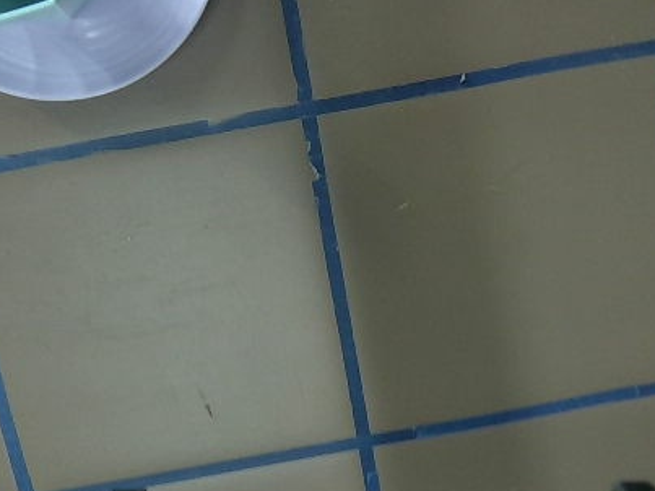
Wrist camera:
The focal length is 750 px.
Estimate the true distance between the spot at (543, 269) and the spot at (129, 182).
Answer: 0.282 metres
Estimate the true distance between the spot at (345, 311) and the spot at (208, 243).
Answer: 0.103 metres
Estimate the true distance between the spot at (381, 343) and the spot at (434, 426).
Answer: 0.074 metres
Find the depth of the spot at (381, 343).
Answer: 0.520 metres
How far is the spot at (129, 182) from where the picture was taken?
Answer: 0.487 metres
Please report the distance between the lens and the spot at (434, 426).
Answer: 0.536 metres
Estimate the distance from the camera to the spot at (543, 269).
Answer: 0.514 metres
